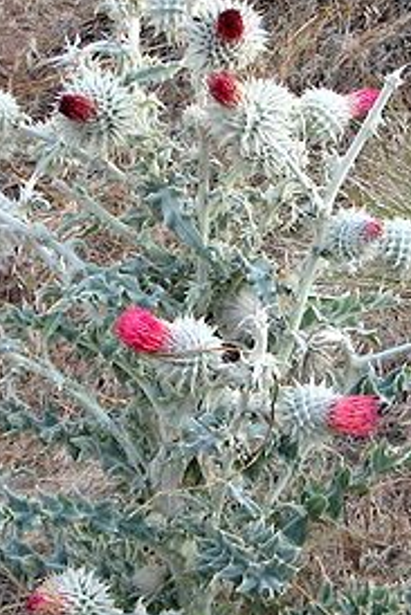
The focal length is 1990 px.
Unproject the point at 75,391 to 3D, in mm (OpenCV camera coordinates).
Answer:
(-187, 121, 2857)

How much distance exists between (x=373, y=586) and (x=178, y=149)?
0.71 m

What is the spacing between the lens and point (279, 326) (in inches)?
114

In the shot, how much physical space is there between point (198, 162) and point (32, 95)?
10.0ft

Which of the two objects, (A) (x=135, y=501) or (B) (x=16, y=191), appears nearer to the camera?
(A) (x=135, y=501)

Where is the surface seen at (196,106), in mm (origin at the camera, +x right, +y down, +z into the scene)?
(-13, -284, 2819)

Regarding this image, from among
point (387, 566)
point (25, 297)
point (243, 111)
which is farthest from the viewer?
point (25, 297)

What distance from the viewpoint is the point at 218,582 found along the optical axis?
9.69 feet

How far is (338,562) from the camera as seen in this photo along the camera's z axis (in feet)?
11.0

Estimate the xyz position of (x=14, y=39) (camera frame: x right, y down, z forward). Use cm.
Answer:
(-58, -82, 609)

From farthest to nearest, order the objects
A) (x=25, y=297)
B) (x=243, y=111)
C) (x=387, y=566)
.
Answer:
(x=25, y=297) → (x=387, y=566) → (x=243, y=111)

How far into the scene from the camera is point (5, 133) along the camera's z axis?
2.76 metres

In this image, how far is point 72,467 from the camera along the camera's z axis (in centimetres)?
414

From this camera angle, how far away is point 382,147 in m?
4.93

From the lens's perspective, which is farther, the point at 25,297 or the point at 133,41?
the point at 25,297

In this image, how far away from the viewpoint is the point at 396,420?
12.8 ft

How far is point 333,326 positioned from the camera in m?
2.92

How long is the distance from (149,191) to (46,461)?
153 cm

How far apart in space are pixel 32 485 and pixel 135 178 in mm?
1443

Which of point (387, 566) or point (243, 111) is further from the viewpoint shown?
point (387, 566)

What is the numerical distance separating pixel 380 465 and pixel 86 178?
0.62 metres

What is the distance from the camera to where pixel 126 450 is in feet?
9.67

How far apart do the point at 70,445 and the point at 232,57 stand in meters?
0.62
